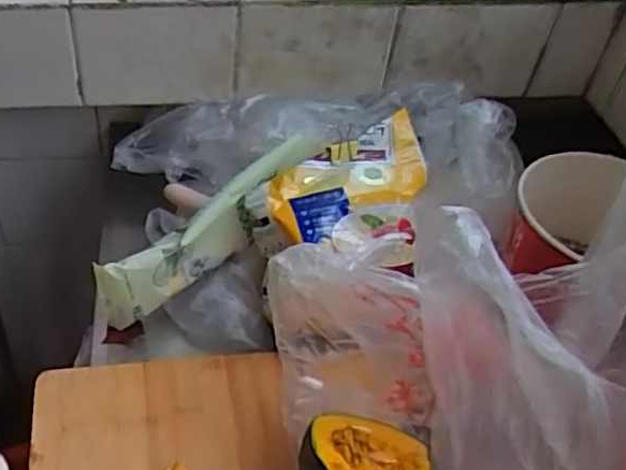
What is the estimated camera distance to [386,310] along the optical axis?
47.3 cm

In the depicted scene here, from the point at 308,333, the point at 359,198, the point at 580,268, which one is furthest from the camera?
the point at 359,198

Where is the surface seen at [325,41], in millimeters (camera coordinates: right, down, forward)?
(11, -186, 651)

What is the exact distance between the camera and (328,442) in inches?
16.98

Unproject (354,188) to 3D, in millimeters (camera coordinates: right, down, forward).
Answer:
(34, -40, 584)

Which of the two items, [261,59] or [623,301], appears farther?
[261,59]

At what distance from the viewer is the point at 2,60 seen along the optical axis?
23.11 inches

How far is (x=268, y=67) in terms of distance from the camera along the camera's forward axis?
65.7 centimetres

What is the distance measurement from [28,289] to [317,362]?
1.898 ft

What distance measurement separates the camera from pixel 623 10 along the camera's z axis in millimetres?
676

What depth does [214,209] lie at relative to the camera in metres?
0.55

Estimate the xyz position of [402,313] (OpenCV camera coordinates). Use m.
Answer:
(0.060, 0.055, 0.482)

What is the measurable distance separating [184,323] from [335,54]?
0.981ft

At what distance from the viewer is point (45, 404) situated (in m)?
0.49

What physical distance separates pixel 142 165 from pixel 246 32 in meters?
0.16

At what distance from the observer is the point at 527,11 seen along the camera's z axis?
0.67 m

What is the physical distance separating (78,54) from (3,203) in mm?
323

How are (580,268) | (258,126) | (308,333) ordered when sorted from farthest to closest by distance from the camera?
(258,126), (308,333), (580,268)

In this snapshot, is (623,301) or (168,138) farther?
(168,138)

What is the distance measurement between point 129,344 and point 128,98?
0.24 meters

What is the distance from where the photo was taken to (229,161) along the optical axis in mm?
648

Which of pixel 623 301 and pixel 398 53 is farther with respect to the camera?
pixel 398 53

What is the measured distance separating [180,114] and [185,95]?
2.0cm
